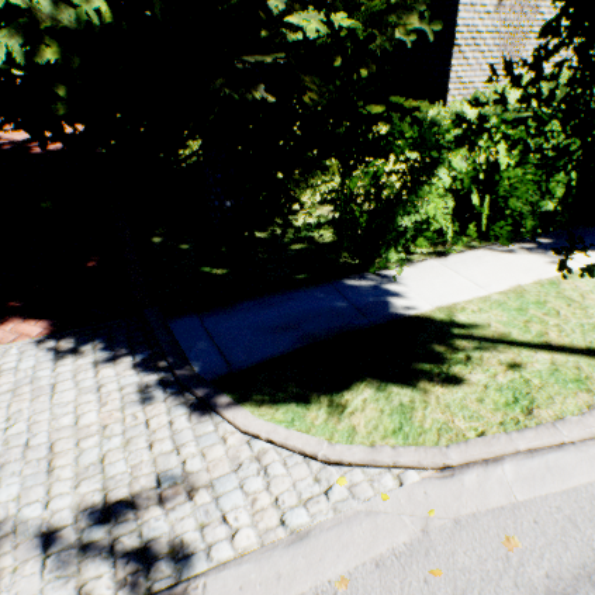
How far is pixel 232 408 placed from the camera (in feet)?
12.7

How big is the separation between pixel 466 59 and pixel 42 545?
10.6 m

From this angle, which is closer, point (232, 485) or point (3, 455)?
point (232, 485)

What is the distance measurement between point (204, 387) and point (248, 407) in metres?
0.50

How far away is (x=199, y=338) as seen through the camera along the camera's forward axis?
191 inches

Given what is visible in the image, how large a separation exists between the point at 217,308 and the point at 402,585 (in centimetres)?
355

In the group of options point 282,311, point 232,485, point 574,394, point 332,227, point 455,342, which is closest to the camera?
point 232,485

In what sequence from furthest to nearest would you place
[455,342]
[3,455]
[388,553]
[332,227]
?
[332,227]
[455,342]
[3,455]
[388,553]

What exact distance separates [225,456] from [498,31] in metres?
10.2

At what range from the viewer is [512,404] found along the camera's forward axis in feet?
12.4

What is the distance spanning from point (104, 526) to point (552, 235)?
716 cm

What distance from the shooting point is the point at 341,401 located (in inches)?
154

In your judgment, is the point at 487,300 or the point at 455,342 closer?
the point at 455,342

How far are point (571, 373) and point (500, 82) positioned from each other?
8317 mm

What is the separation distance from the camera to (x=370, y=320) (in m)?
5.03

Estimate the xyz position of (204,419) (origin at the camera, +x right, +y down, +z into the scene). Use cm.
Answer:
(-78, 105, 385)

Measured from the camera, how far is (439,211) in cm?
593

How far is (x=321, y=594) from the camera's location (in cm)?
261

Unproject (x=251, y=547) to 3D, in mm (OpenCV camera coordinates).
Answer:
(-292, 1612, 2875)

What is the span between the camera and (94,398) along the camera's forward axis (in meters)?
4.13

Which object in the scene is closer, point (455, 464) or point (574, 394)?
point (455, 464)

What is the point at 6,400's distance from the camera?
4186 millimetres

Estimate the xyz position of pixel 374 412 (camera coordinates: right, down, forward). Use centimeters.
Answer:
(66, 99, 377)
